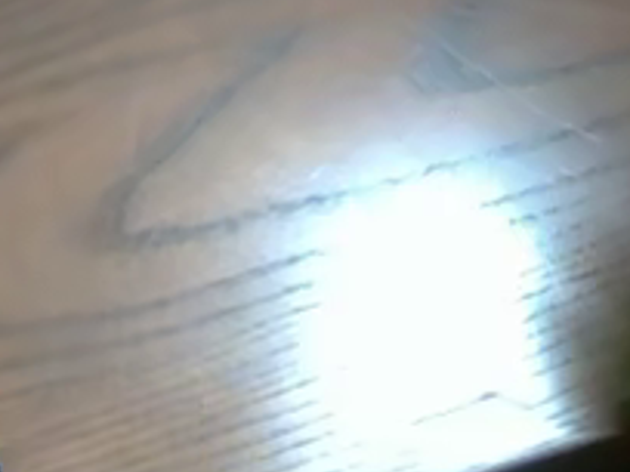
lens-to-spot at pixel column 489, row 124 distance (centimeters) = 35
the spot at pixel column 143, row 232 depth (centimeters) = 39
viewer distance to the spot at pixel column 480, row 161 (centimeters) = 36
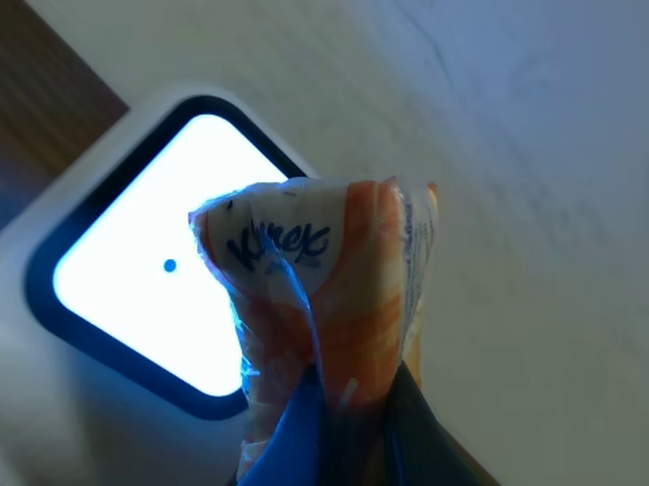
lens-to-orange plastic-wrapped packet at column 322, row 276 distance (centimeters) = 8
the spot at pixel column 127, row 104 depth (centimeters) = 23
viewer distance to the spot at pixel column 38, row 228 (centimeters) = 11
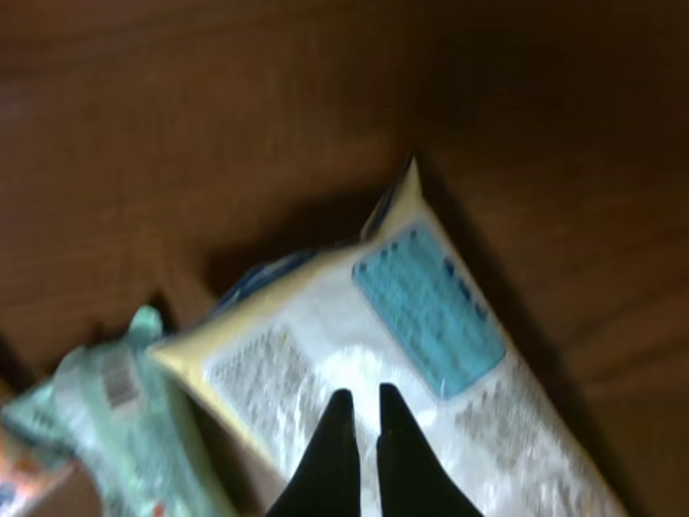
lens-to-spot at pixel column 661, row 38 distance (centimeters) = 20
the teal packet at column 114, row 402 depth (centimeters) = 20
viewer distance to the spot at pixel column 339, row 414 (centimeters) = 8
